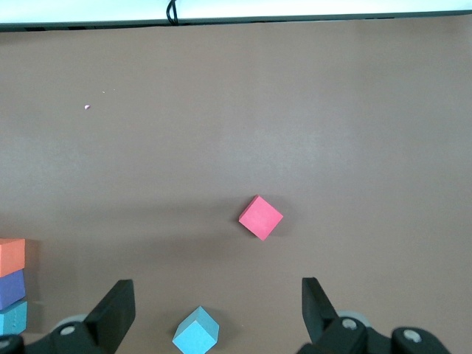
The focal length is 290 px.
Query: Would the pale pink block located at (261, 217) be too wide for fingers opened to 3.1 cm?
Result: yes
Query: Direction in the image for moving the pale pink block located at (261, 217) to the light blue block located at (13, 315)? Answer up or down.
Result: down
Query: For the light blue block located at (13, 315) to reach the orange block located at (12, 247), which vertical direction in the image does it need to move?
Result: up
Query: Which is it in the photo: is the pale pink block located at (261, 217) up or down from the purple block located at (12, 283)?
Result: up
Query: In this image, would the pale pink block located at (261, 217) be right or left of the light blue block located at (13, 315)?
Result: right
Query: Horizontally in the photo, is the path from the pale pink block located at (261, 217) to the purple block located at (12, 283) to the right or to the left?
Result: left
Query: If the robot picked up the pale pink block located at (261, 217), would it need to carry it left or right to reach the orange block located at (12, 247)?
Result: left
